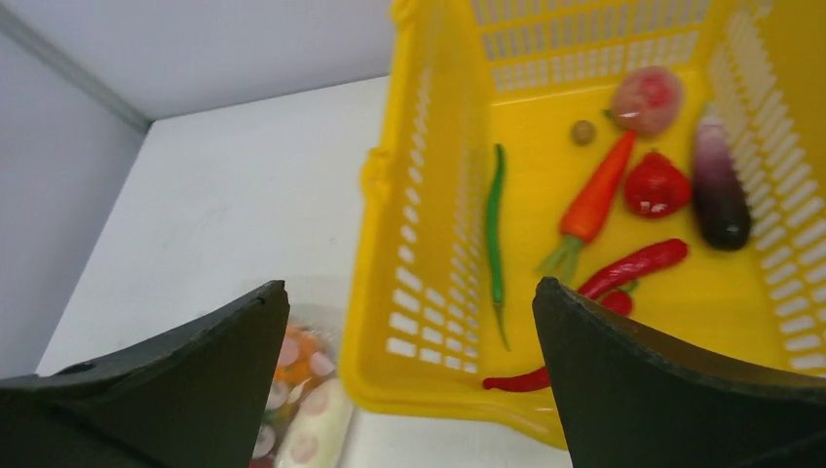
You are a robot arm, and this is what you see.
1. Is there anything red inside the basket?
Yes, there is.
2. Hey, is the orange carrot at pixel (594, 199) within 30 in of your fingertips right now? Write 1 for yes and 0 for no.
1
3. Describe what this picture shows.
A yellow plastic basket holding vegetables and fruit sits on a white surface, with two dark gripper fingers in the foreground and some colorful items to the left of the basket.
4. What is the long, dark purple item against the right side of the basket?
It looks like an eggplant.
